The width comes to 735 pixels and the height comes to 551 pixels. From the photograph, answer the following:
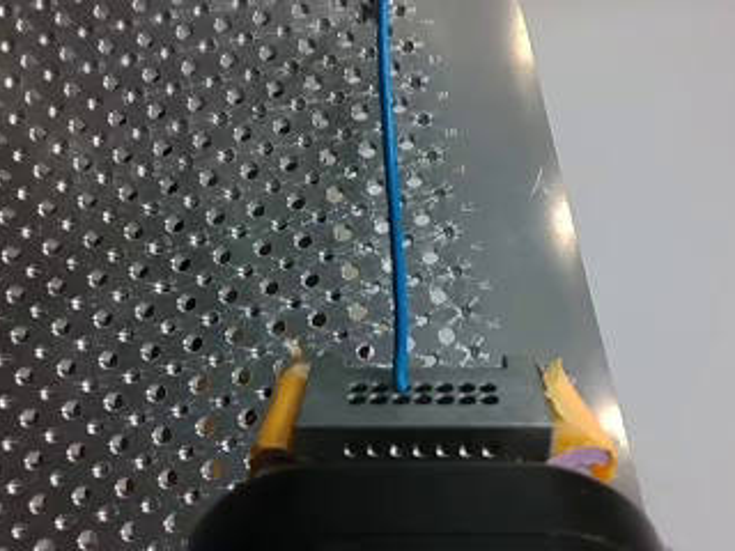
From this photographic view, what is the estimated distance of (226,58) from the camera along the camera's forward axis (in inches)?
14.35

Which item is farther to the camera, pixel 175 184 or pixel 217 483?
pixel 175 184

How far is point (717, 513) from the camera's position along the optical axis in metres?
0.318

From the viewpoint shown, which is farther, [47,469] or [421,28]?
[421,28]

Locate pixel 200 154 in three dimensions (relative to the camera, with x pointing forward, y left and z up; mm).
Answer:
(353, 83, 60)

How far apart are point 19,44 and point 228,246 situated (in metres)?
0.154

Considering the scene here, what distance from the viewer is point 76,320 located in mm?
341

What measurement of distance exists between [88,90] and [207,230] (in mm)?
97

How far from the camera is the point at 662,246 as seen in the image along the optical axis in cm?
33.7

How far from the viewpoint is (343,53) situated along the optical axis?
36.0cm

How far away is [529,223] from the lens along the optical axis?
0.336 meters

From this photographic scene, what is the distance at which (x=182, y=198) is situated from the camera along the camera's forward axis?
35.0cm

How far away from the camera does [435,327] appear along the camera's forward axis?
32.9 centimetres

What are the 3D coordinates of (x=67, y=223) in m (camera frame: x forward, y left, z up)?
(0.353, 0.147, 0.025)

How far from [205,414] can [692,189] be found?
263mm

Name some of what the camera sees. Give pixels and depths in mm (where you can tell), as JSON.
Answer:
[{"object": "black connector", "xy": [423, 421]}, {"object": "blue cable", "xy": [393, 216]}, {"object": "perforated table", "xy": [93, 230], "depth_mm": 349}]

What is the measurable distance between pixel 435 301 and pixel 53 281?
0.607ft

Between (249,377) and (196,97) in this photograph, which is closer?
(249,377)
